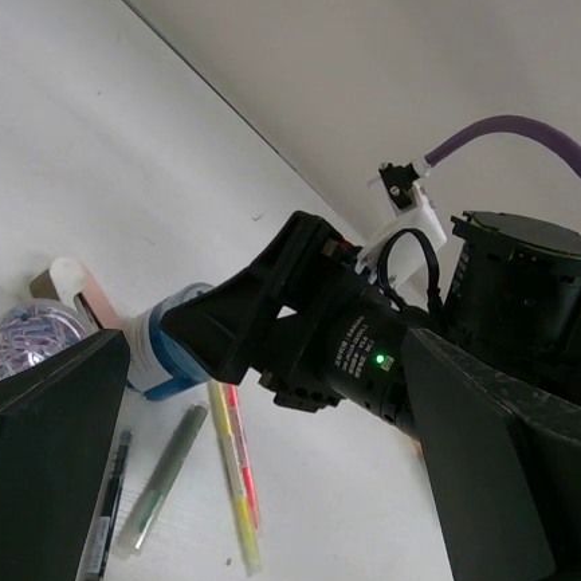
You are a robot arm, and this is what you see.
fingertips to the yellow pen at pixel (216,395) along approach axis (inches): 4.4
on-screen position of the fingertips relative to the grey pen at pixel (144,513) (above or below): above
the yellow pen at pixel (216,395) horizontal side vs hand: left
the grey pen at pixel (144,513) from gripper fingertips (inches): 9.2
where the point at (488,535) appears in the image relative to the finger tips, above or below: below
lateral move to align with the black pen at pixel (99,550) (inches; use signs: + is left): +3.9
